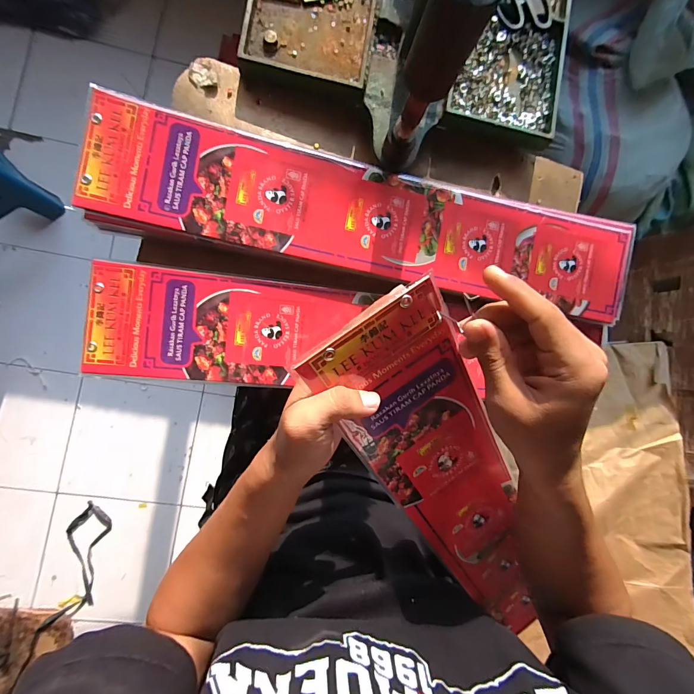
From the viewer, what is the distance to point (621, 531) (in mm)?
1143

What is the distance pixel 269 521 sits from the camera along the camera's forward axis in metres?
0.302

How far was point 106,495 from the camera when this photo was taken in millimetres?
1005

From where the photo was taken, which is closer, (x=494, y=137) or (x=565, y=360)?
(x=565, y=360)

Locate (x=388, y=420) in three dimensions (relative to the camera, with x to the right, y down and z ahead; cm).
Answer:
(3.2, 5.7, 27.9)

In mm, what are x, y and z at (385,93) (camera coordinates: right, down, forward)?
(40, -267, 379)

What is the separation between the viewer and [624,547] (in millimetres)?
1125

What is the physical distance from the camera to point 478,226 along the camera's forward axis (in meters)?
0.395

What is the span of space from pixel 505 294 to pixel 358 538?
290 millimetres

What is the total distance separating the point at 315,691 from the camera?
0.220 m

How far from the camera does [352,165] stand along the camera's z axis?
37.5 cm

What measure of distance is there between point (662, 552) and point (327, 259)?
4.661 ft

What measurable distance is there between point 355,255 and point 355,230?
2.7cm

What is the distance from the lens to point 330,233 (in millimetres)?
372

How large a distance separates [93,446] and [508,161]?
1193 mm

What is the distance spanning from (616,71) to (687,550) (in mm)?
1360

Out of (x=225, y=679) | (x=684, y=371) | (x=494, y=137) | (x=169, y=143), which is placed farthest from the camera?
(x=684, y=371)

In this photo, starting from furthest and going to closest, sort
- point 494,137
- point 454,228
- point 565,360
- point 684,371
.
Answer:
point 684,371 > point 494,137 > point 454,228 > point 565,360

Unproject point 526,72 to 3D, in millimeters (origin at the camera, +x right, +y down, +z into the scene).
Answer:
(213, -325, 426)

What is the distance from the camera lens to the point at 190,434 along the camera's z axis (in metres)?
1.049

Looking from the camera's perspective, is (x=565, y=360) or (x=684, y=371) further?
(x=684, y=371)

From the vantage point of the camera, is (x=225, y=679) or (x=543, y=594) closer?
(x=225, y=679)

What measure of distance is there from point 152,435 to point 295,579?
835 mm
